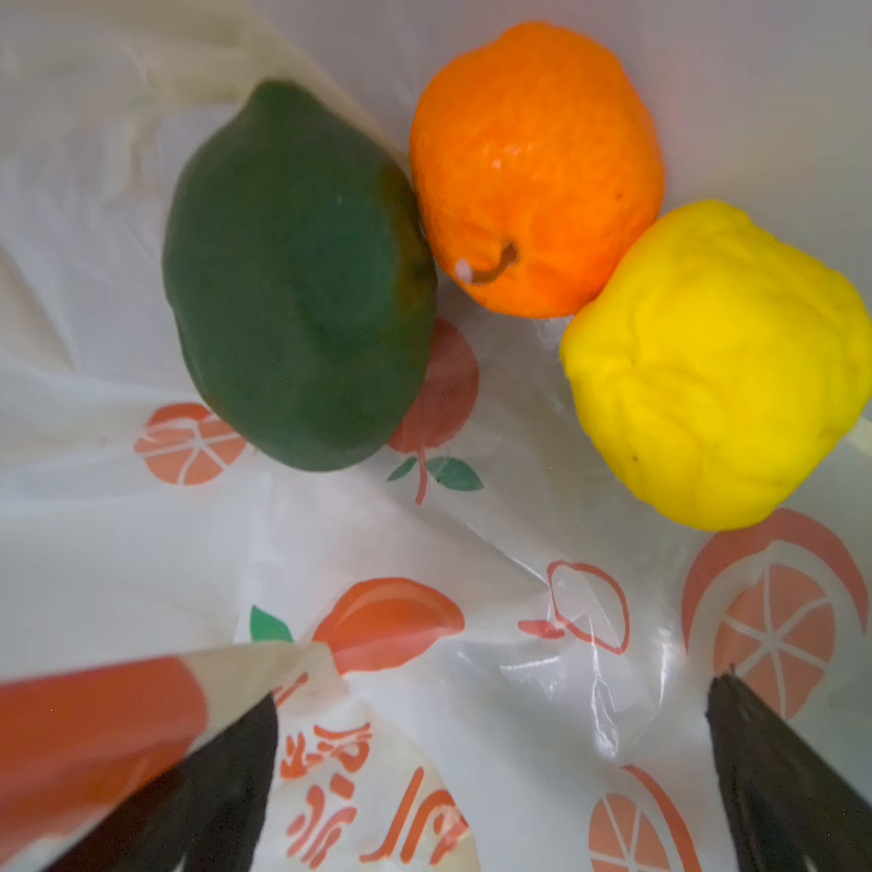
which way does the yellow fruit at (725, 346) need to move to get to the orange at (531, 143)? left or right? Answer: Left
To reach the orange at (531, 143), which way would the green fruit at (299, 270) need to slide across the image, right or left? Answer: Right
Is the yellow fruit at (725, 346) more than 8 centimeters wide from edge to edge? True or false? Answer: False
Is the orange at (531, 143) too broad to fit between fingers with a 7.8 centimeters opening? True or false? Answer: False
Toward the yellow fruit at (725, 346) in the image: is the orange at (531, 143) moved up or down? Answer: Down
